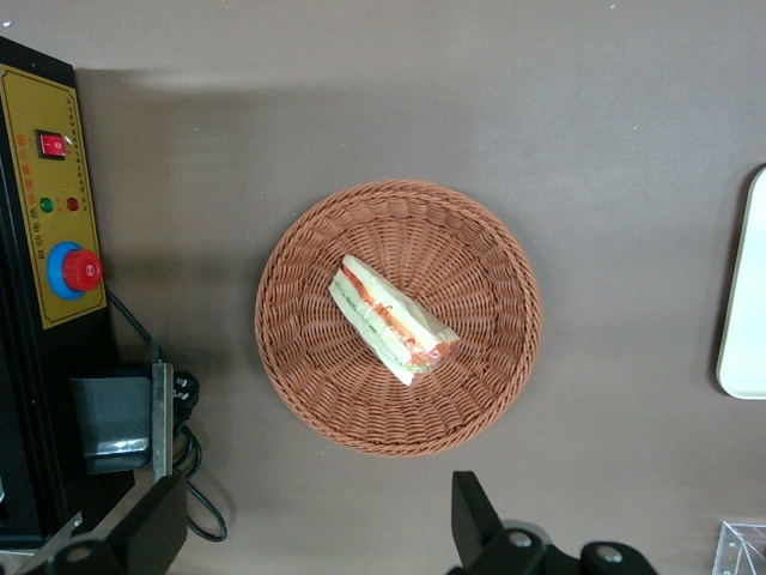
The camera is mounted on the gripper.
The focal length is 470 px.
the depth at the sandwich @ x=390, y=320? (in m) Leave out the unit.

0.423

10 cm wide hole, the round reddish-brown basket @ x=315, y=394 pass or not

no

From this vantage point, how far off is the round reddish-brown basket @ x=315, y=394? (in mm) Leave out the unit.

512

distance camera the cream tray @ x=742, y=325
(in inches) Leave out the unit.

20.3

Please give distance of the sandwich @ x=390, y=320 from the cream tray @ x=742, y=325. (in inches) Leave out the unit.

15.9

